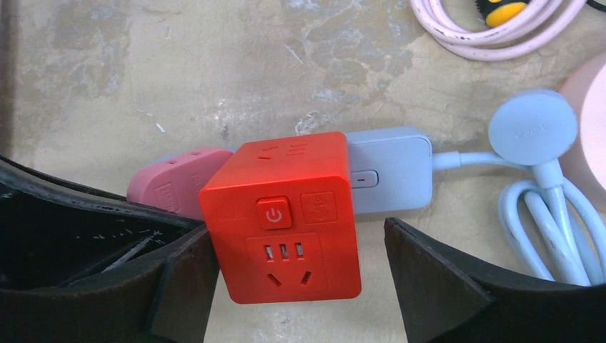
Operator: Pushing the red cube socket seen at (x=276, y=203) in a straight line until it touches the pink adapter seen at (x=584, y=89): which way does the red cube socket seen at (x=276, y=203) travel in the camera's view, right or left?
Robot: right
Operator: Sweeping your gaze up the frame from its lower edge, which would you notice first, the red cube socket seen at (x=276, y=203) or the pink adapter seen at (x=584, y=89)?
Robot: the red cube socket
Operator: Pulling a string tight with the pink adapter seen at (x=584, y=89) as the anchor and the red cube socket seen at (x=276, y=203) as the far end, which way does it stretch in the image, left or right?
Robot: left
